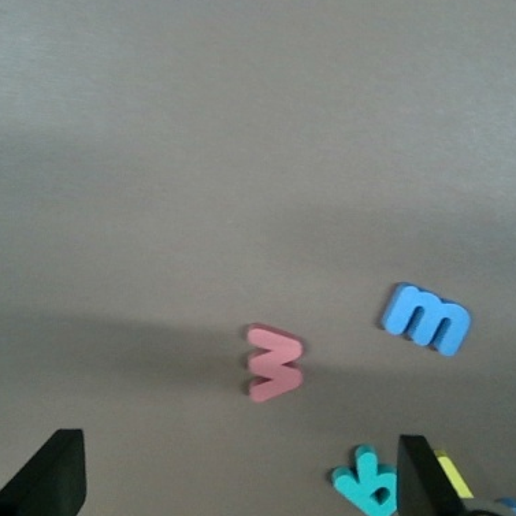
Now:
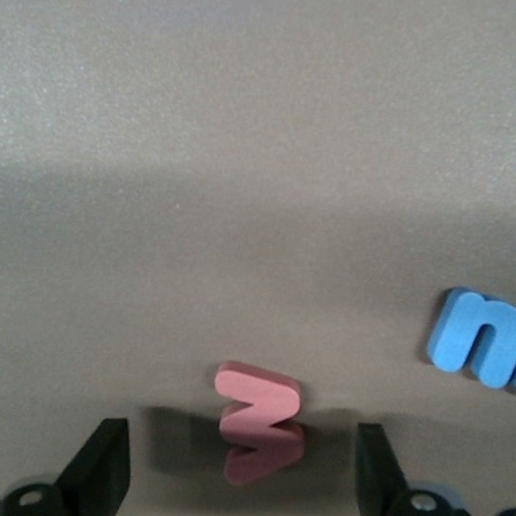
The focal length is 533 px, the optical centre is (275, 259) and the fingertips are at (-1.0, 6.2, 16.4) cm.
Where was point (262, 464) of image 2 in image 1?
[275, 388]
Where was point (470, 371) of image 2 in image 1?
[407, 335]
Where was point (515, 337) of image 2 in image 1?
[436, 315]
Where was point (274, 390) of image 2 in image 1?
[285, 342]
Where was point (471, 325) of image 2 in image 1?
[410, 306]
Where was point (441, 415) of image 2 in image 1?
[388, 362]
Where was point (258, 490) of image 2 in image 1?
[271, 403]
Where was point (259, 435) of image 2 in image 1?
[274, 370]
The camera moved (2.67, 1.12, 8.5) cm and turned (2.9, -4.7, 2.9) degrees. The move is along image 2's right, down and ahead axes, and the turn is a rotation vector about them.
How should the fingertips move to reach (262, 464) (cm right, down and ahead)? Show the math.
Same point in image 1: (275, 388)
Lens distortion: small
Corrected for the turn = (275, 388) rotated by (-2.9, 4.7, -2.9) degrees = (326, 416)
Disparity in x = 326 - 262 = 64 px
Pixels from centre = 326 - 275 = 51 px
Depth = (focal length × move right - pixels from centre × move ahead) / disparity = (533 × 2.67 - 51 × 8.5) / 64 = (1423.11 - 433.5) / 64 = 989.61 / 64 = 15.5 cm
Right of the camera = (x - centre x) × depth / focal length = (262 - 275) × 15.5 / 533 = -0.4 cm
Down from the camera = (y - centre y) × depth / focal length = (464 - 259) × 15.5 / 533 = 6.0 cm
From the fingertips = (right, down, depth) - fingertips = (-0.4, 6.0, 15.5) - (-1.0, 6.2, 16.4) = (0.6, -0.2, -0.9) cm
Would the fingertips close on that exact spot? yes
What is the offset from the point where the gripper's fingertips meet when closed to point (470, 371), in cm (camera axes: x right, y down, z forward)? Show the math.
Same point in image 1: (407, 335)
Lens distortion: small, but the parallax is too slight for a reliable depth
Estimated depth ≈ 15.6 cm
Right of the camera = (x - centre x) × depth / focal length = (470 - 275) × 15.6 / 533 = 5.7 cm
Down from the camera = (y - centre y) × depth / focal length = (371 - 259) × 15.6 / 533 = 3.3 cm
From the fingertips = (right, down, depth) - fingertips = (5.7, 3.3, 15.6) - (-1.0, 6.2, 16.4) = (6.7, -2.9, -0.8) cm
Would the fingertips close on that exact spot? no
